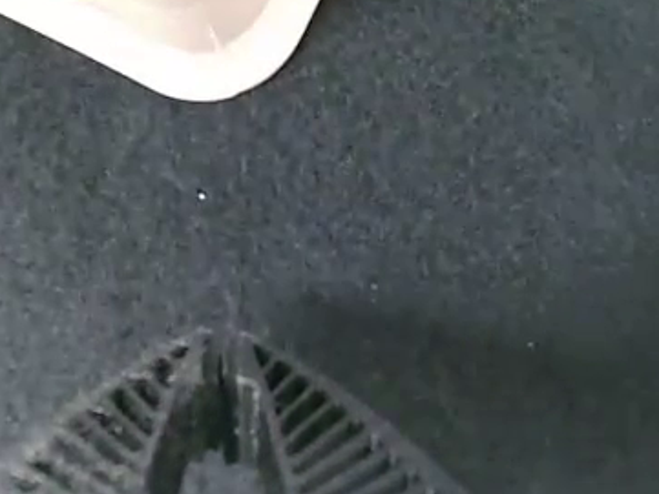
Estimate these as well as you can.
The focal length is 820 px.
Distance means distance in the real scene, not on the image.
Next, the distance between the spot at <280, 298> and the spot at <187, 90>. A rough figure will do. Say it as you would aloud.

Four centimetres

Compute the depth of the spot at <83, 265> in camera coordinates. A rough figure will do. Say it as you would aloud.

Fifteen centimetres

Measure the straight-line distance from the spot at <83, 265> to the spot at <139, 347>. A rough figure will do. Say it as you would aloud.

Two centimetres

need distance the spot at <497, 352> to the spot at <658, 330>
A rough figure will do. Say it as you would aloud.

Three centimetres

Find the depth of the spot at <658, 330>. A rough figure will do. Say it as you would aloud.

Fifteen centimetres

